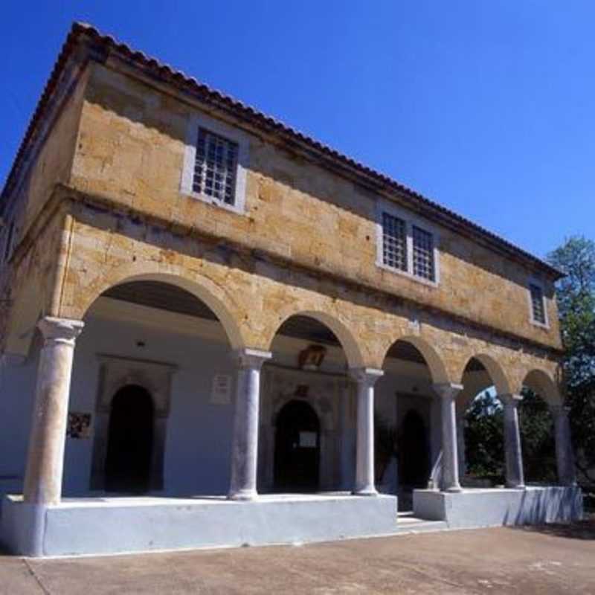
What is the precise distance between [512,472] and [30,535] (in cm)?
1039

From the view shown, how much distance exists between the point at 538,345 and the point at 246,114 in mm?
9448

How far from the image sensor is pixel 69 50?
320 inches

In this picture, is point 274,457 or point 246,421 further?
point 274,457

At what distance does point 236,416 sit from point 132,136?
164 inches

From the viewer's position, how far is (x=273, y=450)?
12273 mm

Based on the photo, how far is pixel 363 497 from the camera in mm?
9711

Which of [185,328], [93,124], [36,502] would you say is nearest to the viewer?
[36,502]

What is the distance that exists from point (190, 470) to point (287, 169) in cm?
569

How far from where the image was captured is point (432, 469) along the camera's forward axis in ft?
51.8

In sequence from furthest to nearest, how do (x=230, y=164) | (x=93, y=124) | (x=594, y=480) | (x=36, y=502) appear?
(x=594, y=480)
(x=230, y=164)
(x=93, y=124)
(x=36, y=502)

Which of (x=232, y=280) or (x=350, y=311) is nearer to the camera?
(x=232, y=280)

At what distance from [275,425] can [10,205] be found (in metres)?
7.22

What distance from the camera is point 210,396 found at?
11.6 m

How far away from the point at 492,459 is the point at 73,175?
2121cm

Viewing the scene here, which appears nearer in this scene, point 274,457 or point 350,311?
point 350,311

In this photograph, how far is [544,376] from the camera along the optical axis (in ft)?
49.0

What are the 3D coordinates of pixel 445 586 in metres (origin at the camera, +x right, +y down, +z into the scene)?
(1.54, 3.02, 6.28)

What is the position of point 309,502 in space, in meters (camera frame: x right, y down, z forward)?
(0.17, 3.04, 8.91)

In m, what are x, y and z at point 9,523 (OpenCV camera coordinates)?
(-3.32, 2.61, 6.93)

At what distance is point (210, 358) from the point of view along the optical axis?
11.8 metres

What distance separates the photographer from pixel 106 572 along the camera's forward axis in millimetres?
5871

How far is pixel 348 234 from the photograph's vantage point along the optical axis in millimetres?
10719
